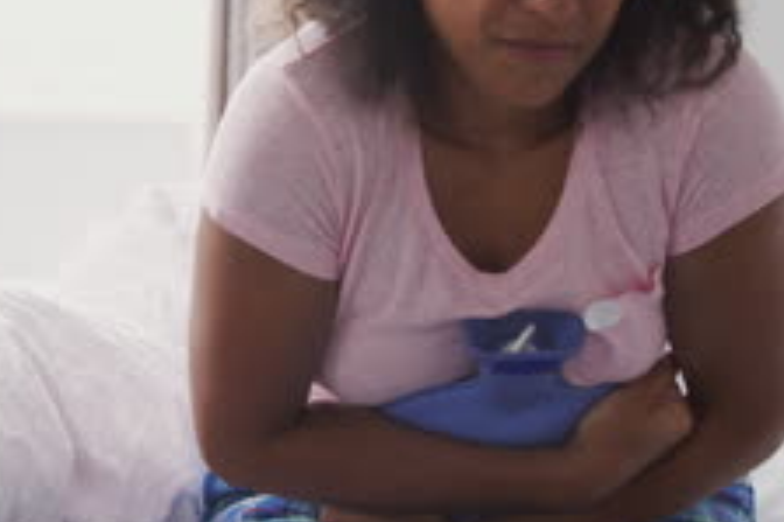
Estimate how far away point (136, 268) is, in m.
1.926
